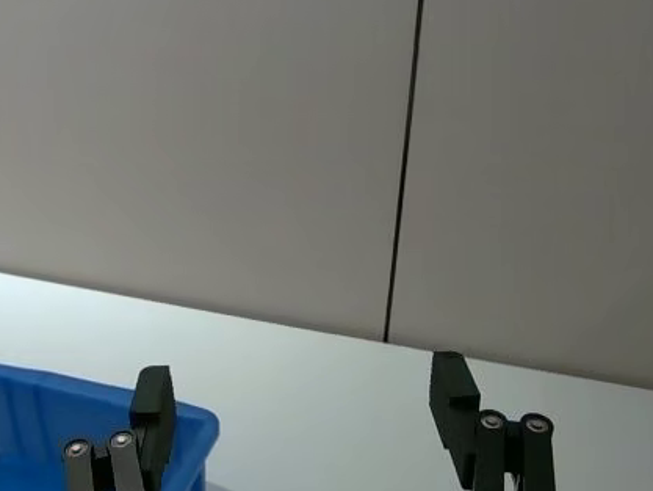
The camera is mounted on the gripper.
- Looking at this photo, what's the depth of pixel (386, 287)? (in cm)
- 56.4 centimetres or so.
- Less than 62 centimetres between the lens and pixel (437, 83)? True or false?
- true
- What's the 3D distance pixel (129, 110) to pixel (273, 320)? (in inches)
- Best guess: 9.5 inches.
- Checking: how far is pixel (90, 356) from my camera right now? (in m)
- 0.529 metres.
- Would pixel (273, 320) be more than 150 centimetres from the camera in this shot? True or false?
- false
